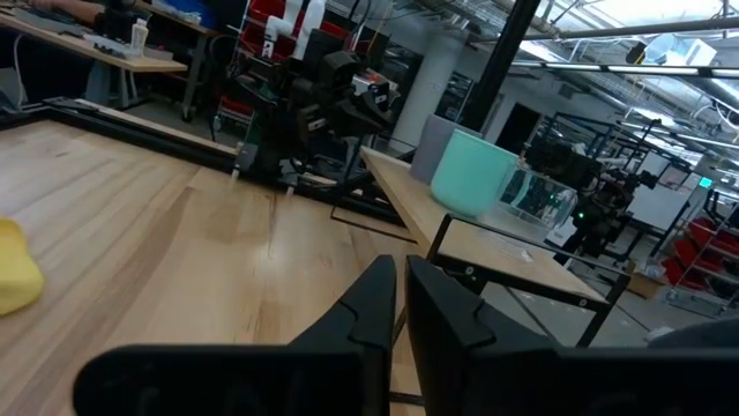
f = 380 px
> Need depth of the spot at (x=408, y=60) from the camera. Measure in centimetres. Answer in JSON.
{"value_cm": 445.2}
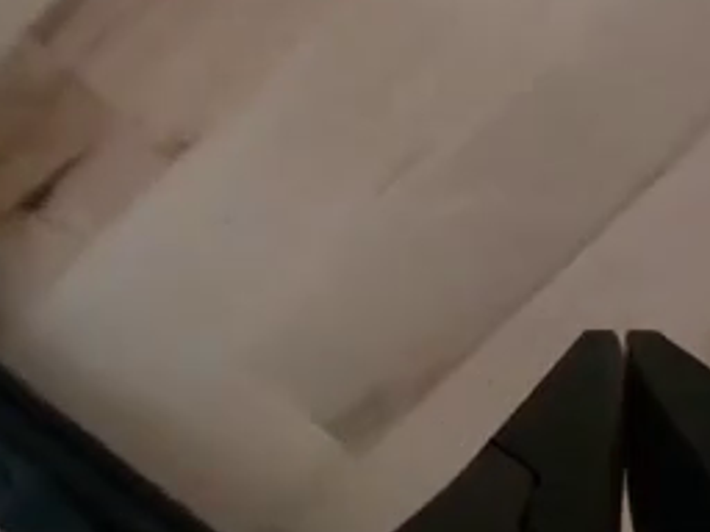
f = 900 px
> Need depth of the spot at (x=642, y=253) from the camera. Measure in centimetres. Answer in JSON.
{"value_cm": 25.1}
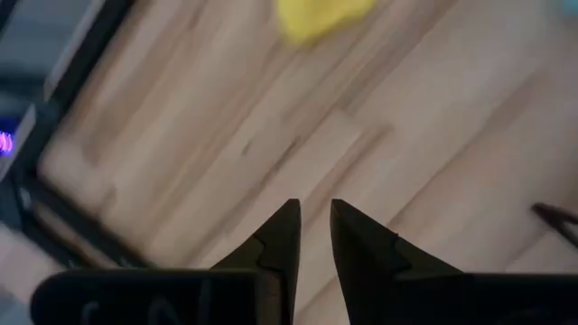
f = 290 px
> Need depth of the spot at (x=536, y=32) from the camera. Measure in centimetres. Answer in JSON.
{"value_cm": 30.5}
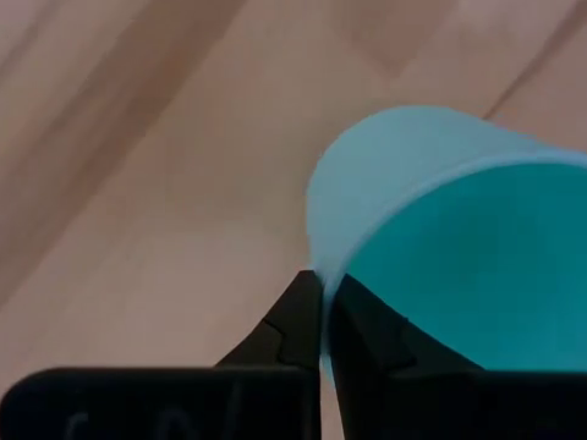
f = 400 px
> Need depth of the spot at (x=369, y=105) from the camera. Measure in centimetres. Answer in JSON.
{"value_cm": 18.2}
